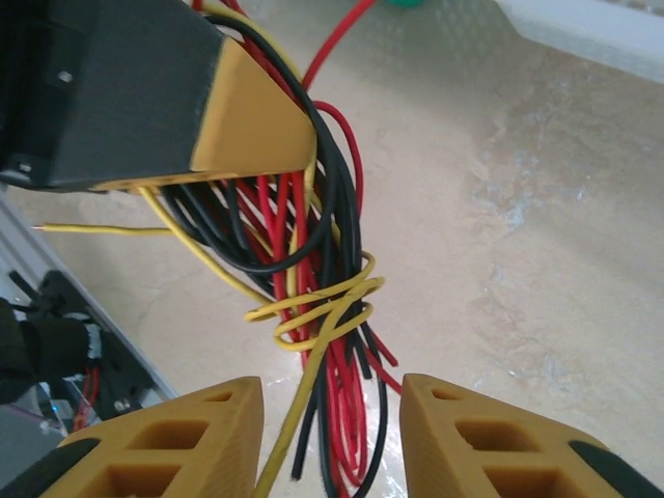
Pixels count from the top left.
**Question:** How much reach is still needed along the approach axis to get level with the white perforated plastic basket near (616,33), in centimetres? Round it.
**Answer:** The white perforated plastic basket near (616,33): 14 centimetres.

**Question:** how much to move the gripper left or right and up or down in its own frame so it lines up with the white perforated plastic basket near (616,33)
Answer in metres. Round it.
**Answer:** You'd move 0.13 metres right and 0.08 metres up.

